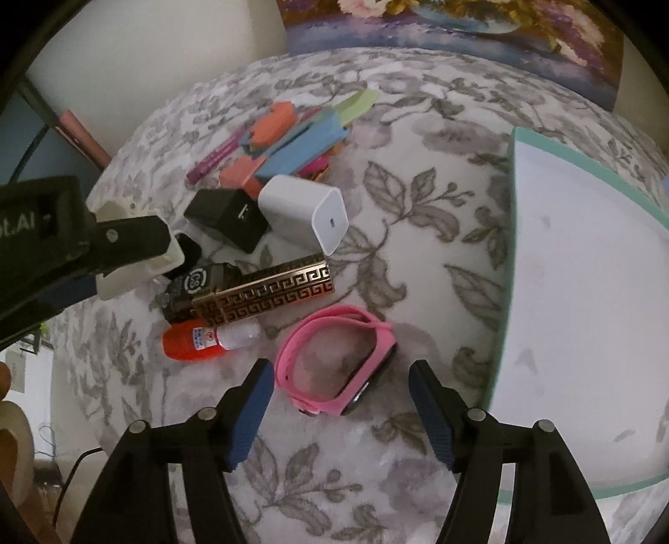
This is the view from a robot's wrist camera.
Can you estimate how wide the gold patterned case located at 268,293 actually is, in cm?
2.3 cm
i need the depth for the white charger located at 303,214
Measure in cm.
I'd say 12.5 cm.
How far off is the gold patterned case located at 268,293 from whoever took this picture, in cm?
I'd say 13.5 cm.
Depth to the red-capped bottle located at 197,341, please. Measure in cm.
Around 14.0 cm.
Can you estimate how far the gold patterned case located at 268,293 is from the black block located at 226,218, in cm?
~5.6 cm
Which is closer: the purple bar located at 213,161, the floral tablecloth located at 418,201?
Pretty sure it's the floral tablecloth.
